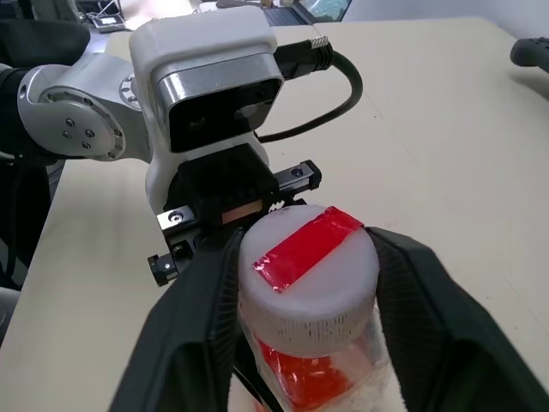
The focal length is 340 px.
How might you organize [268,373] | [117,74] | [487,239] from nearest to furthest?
[268,373], [117,74], [487,239]

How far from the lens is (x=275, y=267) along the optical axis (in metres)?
0.090

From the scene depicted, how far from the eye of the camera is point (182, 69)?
0.104 metres

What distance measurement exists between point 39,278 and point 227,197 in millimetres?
228

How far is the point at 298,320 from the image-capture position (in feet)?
0.272

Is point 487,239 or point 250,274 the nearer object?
point 250,274

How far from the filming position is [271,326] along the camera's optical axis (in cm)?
8.7

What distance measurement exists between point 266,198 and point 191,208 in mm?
31

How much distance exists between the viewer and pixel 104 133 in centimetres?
21.9

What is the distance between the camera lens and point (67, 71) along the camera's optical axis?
0.216 m

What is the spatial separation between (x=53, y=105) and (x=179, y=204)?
12.6cm

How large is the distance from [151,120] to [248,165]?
0.042m

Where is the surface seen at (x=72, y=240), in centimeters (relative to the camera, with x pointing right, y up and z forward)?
(-17.7, -3.2, 29.7)

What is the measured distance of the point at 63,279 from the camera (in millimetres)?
271

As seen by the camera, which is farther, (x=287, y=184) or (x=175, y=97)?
(x=287, y=184)

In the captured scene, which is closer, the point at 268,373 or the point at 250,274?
the point at 250,274

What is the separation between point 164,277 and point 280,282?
75mm

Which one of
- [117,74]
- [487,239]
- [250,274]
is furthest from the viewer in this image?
[487,239]

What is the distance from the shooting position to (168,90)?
0.103 m

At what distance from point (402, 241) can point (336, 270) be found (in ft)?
0.061

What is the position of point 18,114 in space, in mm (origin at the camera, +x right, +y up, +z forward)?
(-166, 59, 219)

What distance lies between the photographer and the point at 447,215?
1.095ft

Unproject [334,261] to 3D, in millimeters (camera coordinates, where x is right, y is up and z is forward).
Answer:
(17, -15, 91)
